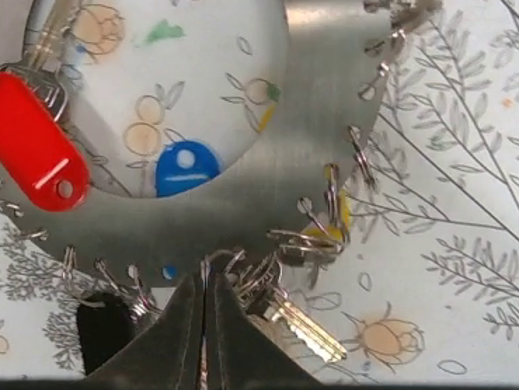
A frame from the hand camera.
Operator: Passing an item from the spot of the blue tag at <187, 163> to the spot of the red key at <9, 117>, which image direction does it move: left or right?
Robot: Left
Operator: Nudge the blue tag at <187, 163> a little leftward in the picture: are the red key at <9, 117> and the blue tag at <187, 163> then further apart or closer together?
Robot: Closer together
